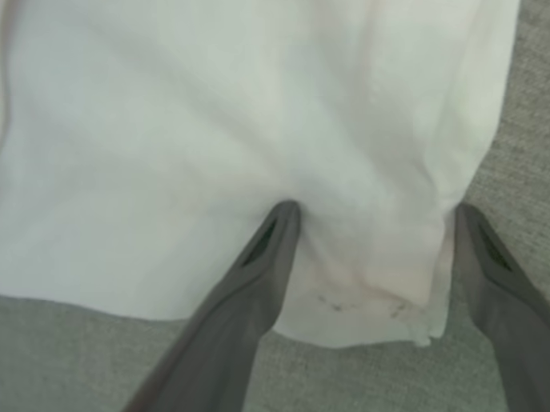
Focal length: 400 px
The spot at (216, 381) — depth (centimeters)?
7.0
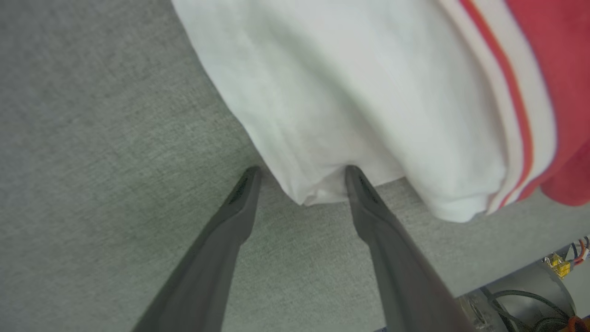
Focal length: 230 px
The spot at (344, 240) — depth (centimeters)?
11.1
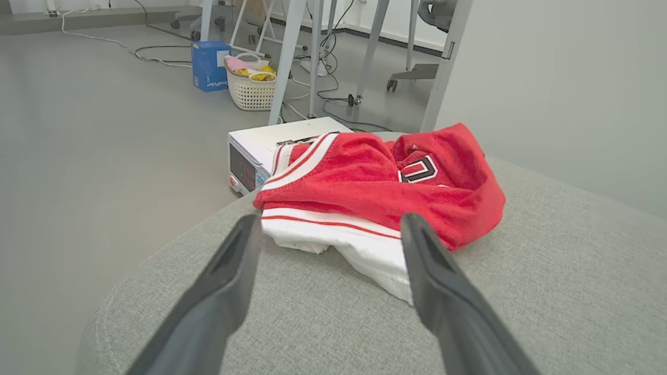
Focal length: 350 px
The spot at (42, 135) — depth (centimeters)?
121.3
